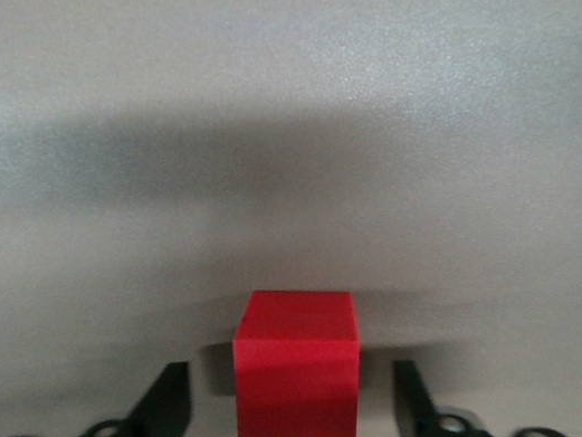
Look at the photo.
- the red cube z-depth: 12.6 centimetres.
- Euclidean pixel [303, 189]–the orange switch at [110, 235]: No orange switch in view.
